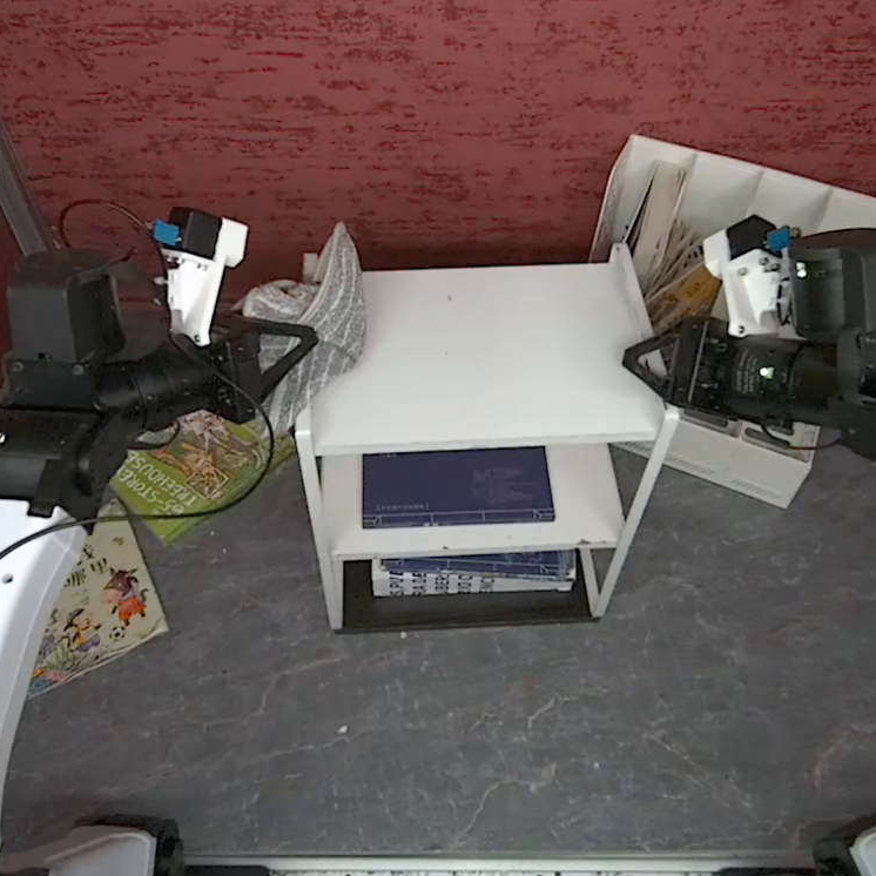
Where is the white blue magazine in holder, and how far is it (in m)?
(647, 180), 1.038 m
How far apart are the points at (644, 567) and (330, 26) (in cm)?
70.7
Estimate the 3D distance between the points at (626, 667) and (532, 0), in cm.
71.9
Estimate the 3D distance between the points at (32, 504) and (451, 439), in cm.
30.6
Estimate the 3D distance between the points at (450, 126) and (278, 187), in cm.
24.2
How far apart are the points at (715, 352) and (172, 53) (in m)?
0.709
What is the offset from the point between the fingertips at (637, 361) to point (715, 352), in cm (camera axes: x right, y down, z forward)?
3.2, -0.3, -10.0
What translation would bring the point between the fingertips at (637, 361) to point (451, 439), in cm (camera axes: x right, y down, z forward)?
-15.3, 6.2, -4.0
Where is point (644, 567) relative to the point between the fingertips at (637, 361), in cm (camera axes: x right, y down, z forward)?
7.4, 22.9, 28.0
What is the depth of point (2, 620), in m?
0.433
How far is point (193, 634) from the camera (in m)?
0.926
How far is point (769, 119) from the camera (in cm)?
103.6
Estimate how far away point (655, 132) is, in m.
1.049
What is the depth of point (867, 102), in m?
1.015
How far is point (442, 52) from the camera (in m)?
0.959
